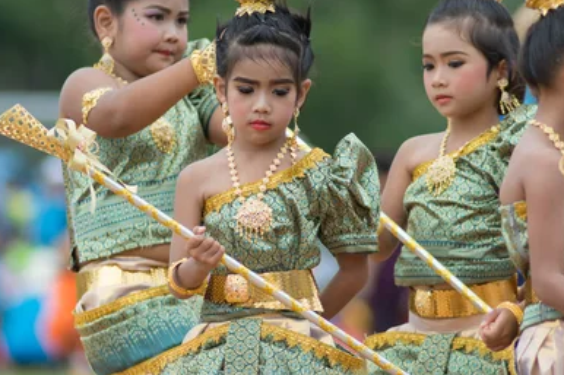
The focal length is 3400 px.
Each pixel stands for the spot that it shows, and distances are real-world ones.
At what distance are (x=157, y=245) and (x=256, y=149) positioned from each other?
1397mm

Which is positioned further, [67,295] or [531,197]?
[67,295]

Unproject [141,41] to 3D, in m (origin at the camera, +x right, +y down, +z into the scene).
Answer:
(-0.48, -0.49, 11.51)

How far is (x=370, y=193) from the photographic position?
10336mm

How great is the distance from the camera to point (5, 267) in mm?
35399

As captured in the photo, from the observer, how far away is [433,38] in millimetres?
11036

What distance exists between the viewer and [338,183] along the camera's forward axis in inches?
400

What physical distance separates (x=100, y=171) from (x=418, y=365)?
3.83 ft

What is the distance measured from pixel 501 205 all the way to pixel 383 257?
1.94 meters

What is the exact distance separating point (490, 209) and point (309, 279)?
3.10ft

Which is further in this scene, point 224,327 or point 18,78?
point 18,78

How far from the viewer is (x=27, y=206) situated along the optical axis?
37967mm

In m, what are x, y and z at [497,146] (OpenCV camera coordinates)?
(0.69, -0.13, 10.89)

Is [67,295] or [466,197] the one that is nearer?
[466,197]

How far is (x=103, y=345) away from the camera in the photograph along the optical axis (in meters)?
11.4

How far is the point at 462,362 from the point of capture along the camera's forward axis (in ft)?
34.7

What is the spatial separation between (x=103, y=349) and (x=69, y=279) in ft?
70.4

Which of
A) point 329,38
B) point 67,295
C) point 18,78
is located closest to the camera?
point 67,295

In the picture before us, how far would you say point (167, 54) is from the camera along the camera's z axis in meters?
11.6

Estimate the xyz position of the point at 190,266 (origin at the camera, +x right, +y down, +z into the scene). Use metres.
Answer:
(-0.26, 0.22, 9.69)

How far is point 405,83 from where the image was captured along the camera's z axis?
53486 mm

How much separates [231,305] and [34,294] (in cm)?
2440

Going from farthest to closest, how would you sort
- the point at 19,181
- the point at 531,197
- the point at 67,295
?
the point at 19,181
the point at 67,295
the point at 531,197
